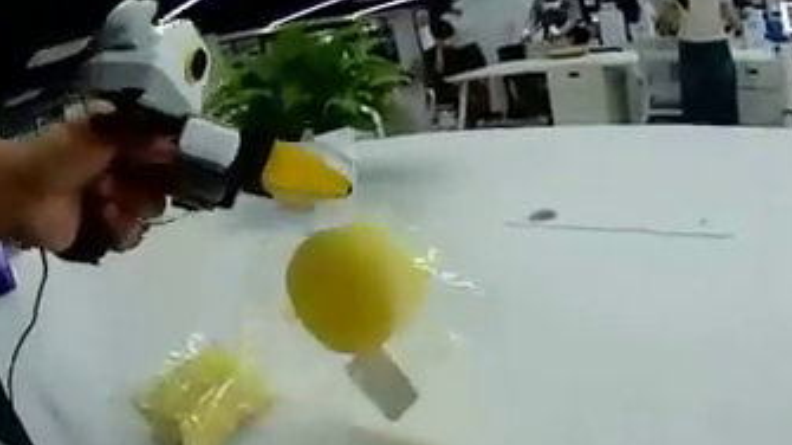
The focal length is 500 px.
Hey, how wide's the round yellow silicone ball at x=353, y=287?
Looks like 0.07 meters.
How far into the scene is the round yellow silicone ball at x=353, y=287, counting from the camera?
0.26 meters.
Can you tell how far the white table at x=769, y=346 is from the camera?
The depth is 0.30 meters.
